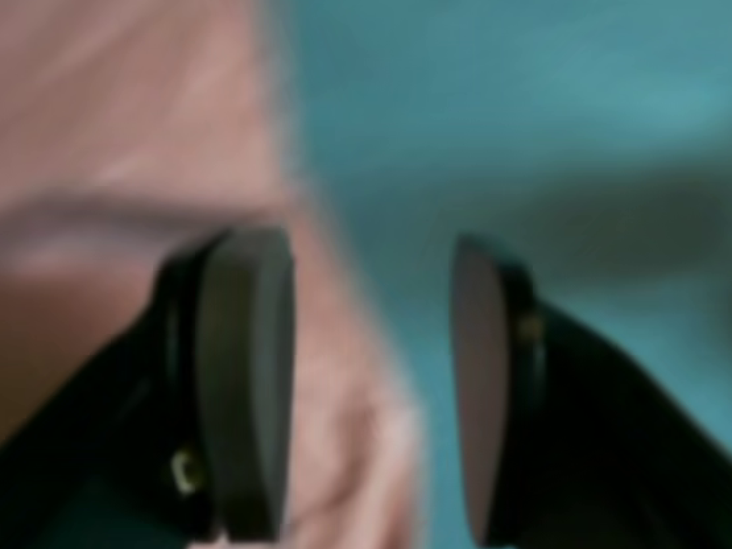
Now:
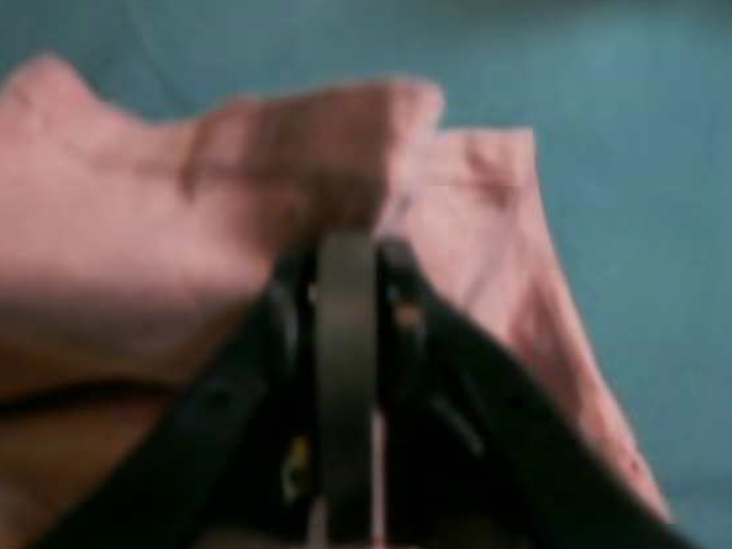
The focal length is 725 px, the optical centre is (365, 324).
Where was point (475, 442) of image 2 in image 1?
on the gripper
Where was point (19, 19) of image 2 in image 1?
out of view
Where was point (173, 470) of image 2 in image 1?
on the gripper
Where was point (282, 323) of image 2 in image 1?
on the gripper
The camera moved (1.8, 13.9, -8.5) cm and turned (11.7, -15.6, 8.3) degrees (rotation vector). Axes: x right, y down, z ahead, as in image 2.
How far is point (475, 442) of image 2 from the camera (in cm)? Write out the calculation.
Match in image 1: it moves with the camera, so can't triangulate
Depth ~ 7.9 cm
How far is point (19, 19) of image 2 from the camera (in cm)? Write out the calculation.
Match in image 1: out of view, so can't triangulate
Depth ~ 26.7 cm
